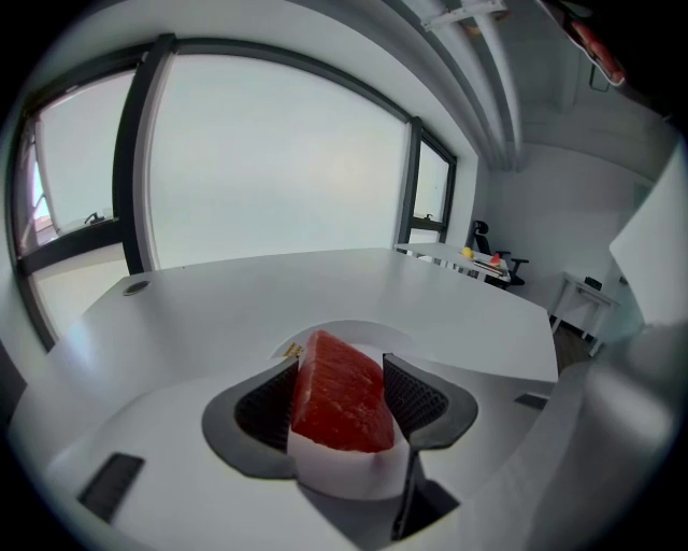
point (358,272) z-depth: 37 centimeters
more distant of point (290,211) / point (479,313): point (290,211)
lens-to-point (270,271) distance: 34 centimeters
